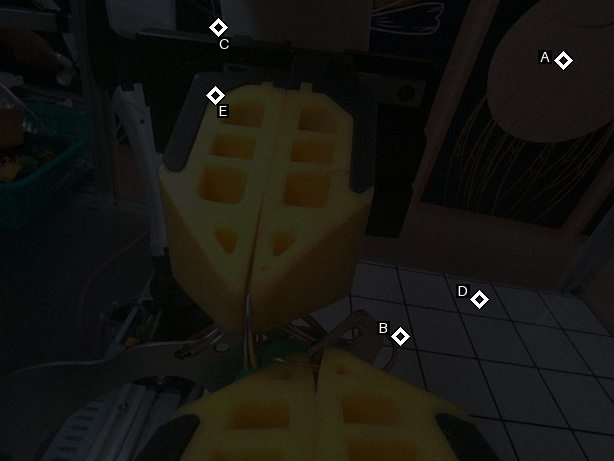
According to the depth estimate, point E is 10.1 centimetres from the camera.
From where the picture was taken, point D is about 71.8 centimetres away.
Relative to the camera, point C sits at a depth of 22.6 centimetres.
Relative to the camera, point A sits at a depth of 61.1 centimetres.
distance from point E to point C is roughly 15.5 centimetres
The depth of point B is 60.1 centimetres.
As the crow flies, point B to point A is 52.0 centimetres.
